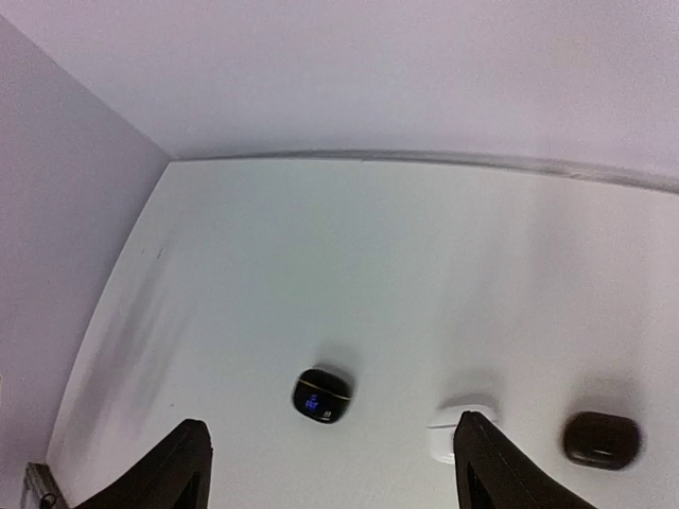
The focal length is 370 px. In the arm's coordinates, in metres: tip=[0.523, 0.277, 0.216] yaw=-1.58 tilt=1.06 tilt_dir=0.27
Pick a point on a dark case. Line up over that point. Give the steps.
Dark case: pixel (602, 439)
Spot straight below the gripper: (449, 438)
Gap right in the image ≈ 0.121 m
Gap up in the image ≈ -0.025 m
Image right, in the arm's axes = (cos(yaw), sin(yaw)) = (cos(-1.58), sin(-1.58)) = (-0.009, -1.000)
Image up, in the arm's axes = (-sin(yaw), cos(yaw)) = (1.000, -0.009)
Move = gap right · image right + gap up · image up = 0.121 · (-0.009, -1.000) + (-0.025) · (1.000, -0.009) = (-0.026, -0.121) m
Goal = tip + move = (0.523, 0.277) + (-0.026, -0.121) = (0.497, 0.156) m
Length of the move = √((-0.026)² + (-0.121)²) = 0.124 m
Lined up to begin with (within 0.02 m)? 0.124 ≥ 0.02, so no
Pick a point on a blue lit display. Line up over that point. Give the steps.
Blue lit display: pixel (312, 403)
Spot straight below the gripper: (449, 438)
Gap right in the image ≈ -0.117 m
Gap up in the image ≈ 0.041 m
Image right, in the arm's axes = (cos(yaw), sin(yaw)) = (cos(-1.58), sin(-1.58)) = (-0.009, -1.000)
Image up, in the arm's axes = (-sin(yaw), cos(yaw)) = (1.000, -0.009)
Move = gap right · image right + gap up · image up = -0.117 · (-0.009, -1.000) + 0.041 · (1.000, -0.009) = (0.042, 0.117) m
Goal = tip + move = (0.523, 0.277) + (0.042, 0.117) = (0.565, 0.394) m
Length of the move = √(0.042² + 0.117²) = 0.124 m
Lined up to begin with (within 0.02 m)? 0.124 ≥ 0.02, so no
